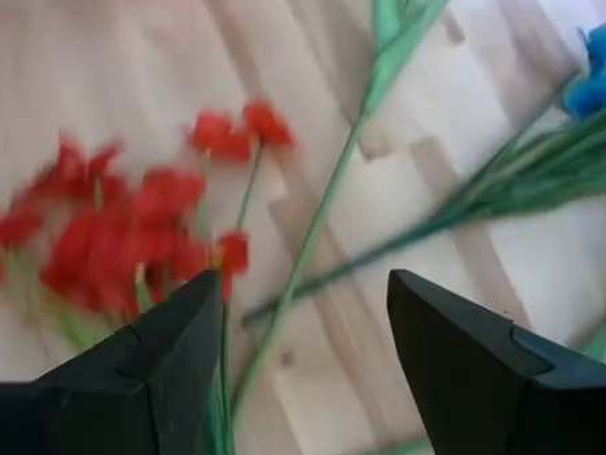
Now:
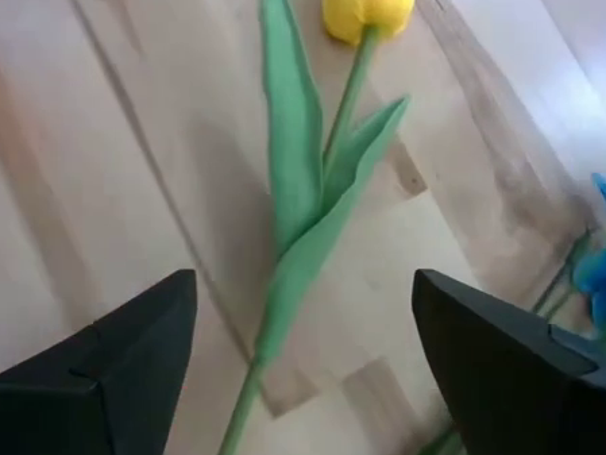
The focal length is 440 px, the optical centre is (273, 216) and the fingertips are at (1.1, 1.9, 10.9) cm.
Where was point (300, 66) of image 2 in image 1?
out of view
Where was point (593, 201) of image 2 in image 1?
[577, 56]
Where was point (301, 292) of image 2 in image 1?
[389, 80]
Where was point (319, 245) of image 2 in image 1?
[400, 53]
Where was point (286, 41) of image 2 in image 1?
out of view
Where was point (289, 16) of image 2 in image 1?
out of view
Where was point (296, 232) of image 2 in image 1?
[387, 41]
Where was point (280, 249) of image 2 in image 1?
[378, 50]
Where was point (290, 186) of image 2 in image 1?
[385, 15]
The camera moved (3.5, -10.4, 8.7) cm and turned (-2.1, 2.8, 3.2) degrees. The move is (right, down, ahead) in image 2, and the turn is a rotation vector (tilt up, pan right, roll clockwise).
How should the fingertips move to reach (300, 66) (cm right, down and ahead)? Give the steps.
Match in image 1: out of view, so can't triangulate
Estimated depth ≈ 13.8 cm
Right of the camera = (x − centre x) × depth ÷ focal length = (300 − 273) × 13.8 ÷ 440 = 0.8 cm
Down from the camera = (y − centre y) × depth ÷ focal length = (66 − 216) × 13.8 ÷ 440 = -4.7 cm
Offset = (right, down, depth) − fingertips = (0.8, -4.7, 13.8) − (1.1, 1.9, 10.9) = (-0.3, -6.6, 2.9) cm
Between the fingers? no
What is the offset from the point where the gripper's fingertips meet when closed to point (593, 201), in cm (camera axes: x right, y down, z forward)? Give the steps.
Match in image 1: (577, 56)
Lens distortion: small
With the camera's turn undone = (577, 56) rotated by (2.1, -2.8, -3.2) degrees = (541, 27)
Shift in y = 27 − 201 = -174 px
Pixels from centre = 27 − 216 = -189 px
Depth = (focal length × move down − pixels from centre × move ahead) ÷ shift = (440 × (-10.4) − (-189) × 8.7) ÷ (-174) = (-4576 − (-1644.3)) ÷ (-174) = -2931.7 ÷ (-174) = 16.8 cm
Right of the camera = (x − centre x) × depth ÷ focal length = (593 − 273) × 16.8 ÷ 440 = 12.2 cm
Down from the camera = (y − centre y) × depth ÷ focal length = (201 − 216) × 16.8 ÷ 440 = -0.6 cm
Offset = (right, down, depth) − fingertips = (12.2, -0.6, 16.8) − (1.1, 1.9, 10.9) = (11.1, -2.5, 5.9) cm
Between the fingers? no
